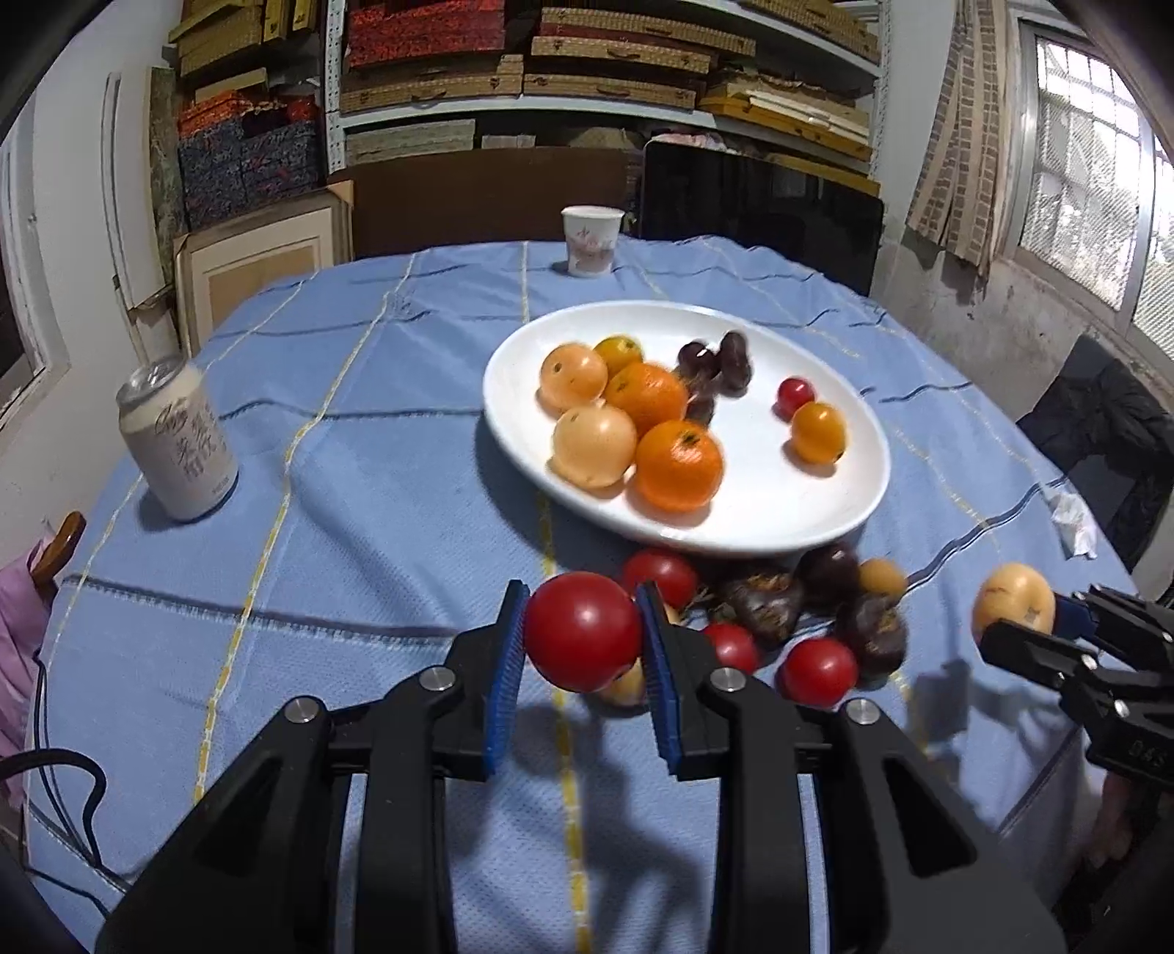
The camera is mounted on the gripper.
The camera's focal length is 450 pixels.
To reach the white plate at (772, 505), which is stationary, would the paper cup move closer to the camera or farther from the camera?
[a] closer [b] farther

[a]

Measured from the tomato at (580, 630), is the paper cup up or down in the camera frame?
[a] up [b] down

[a]

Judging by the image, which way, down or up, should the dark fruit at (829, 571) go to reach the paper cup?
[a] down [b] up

[b]

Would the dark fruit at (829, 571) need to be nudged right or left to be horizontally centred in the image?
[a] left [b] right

[a]

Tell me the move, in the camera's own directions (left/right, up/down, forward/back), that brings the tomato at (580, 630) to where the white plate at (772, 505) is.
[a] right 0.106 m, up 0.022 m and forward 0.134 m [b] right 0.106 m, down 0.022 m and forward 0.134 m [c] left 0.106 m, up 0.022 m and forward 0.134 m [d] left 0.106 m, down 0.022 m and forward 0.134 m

[a]

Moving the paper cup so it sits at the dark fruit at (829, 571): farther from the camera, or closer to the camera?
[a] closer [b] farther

[a]

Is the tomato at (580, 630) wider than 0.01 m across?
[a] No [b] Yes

[b]

